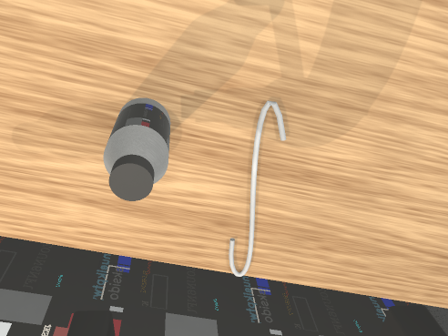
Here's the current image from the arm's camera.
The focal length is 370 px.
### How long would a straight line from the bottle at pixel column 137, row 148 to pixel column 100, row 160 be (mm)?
114 millimetres.

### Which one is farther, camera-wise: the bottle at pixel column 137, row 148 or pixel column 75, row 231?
Pixel column 75, row 231.

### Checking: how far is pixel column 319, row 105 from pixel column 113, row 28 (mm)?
193 millimetres.

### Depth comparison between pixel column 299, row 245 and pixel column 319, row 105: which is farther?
Pixel column 299, row 245.

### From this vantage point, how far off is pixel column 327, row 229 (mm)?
421 millimetres.

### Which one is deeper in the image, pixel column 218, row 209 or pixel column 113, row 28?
Pixel column 218, row 209.

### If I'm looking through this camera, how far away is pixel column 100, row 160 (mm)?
351 millimetres.

